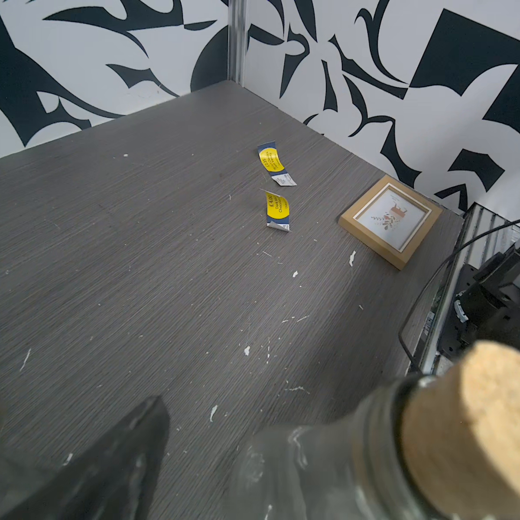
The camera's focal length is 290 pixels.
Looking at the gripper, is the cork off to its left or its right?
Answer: Going by the photo, right.
